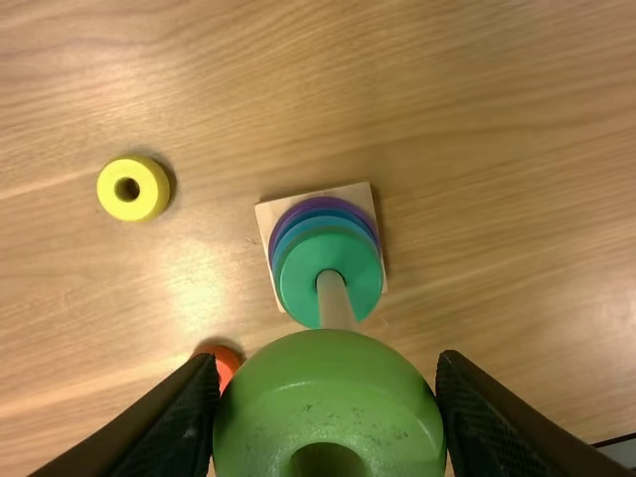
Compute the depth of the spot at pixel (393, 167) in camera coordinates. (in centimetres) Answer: About 29.5 cm.
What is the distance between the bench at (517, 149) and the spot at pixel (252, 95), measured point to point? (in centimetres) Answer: About 20.3 cm.
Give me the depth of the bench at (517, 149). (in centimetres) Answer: About 29.6 cm.
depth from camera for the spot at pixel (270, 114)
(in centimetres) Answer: About 28.3 cm.
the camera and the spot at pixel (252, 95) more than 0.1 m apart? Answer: Yes.
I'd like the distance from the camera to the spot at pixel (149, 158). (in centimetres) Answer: About 27.7 cm.
